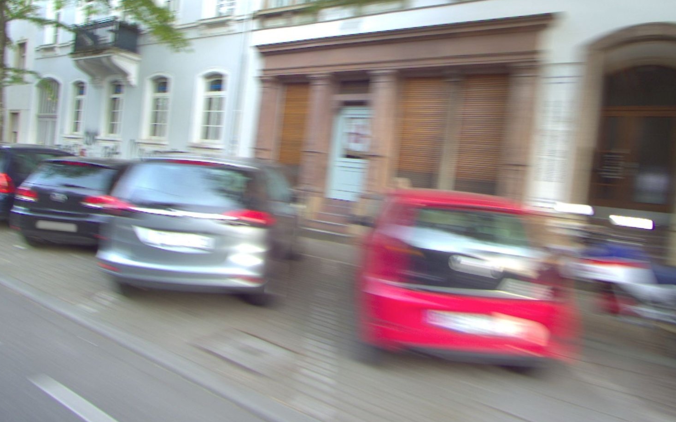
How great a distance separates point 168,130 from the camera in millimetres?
14737

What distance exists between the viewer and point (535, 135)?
8.39 meters

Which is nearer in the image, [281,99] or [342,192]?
[342,192]

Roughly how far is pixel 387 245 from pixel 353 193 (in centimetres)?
750

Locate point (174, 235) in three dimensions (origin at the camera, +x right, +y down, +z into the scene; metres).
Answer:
(-1.59, 0.23, 4.48)

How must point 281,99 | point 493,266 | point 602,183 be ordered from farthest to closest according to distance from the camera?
point 281,99 → point 602,183 → point 493,266

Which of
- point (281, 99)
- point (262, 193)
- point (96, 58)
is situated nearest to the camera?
point (262, 193)

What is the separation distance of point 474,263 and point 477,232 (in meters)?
0.58

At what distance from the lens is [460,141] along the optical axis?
9.53 metres

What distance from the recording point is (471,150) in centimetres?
941

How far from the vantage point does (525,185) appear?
838 cm

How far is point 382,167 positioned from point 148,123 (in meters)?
9.31

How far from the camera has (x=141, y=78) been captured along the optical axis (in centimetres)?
1561

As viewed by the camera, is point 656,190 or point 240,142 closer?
point 656,190

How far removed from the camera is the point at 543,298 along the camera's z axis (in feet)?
11.9

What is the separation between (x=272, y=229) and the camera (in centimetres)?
495

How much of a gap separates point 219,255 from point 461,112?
22.2 ft

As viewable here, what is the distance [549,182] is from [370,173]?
12.3ft

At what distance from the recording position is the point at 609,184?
29.6 feet

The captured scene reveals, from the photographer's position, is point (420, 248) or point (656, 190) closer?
point (420, 248)

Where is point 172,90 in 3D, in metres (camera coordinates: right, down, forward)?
(-5.31, -3.75, 14.65)

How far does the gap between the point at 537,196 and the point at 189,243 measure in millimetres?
6491

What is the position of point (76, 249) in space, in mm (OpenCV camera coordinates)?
(-4254, 607, 7477)
